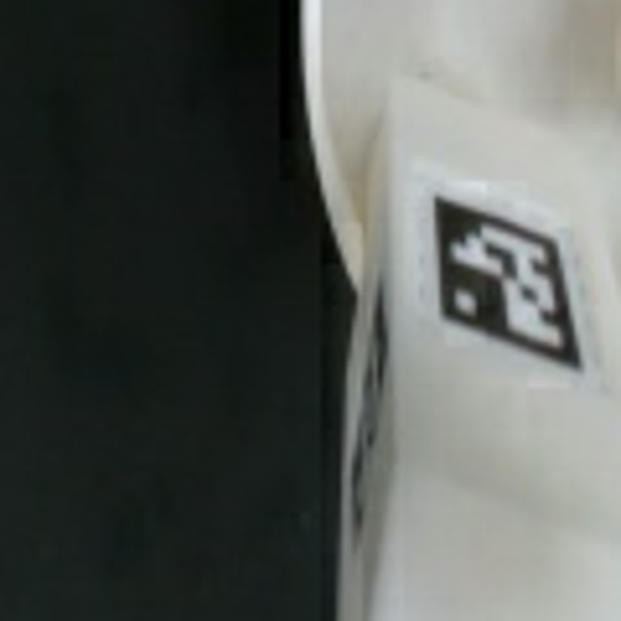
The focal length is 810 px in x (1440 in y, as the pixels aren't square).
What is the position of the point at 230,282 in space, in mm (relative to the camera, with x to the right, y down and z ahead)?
(-19, -4, 195)

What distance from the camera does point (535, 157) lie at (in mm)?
147

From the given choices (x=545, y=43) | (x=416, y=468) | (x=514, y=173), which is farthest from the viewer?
(x=545, y=43)

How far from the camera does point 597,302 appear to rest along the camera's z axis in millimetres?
127

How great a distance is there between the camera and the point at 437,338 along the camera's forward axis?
4.48 inches

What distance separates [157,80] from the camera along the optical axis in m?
0.186

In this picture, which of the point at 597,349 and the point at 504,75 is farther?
the point at 504,75

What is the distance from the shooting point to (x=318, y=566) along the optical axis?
208mm

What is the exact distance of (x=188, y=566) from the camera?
0.680ft

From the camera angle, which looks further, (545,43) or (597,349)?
(545,43)

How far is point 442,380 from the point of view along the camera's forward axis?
10.9 cm

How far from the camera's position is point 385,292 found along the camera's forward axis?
12.1cm

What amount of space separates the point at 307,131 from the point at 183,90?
0.029 metres

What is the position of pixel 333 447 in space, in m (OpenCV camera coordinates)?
(0.006, 0.019, 0.203)

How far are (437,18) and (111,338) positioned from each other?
88 mm

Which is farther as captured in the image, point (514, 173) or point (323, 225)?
point (323, 225)

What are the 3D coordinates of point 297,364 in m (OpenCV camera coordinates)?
(-0.003, 0.007, 0.199)

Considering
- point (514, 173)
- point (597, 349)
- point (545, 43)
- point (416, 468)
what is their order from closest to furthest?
point (416, 468) → point (597, 349) → point (514, 173) → point (545, 43)

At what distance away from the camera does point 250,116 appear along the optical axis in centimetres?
18.8

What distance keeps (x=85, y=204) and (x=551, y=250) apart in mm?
109

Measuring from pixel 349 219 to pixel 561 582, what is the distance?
7.2 centimetres

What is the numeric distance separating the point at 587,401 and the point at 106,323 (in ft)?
0.393

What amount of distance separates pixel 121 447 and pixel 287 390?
42mm
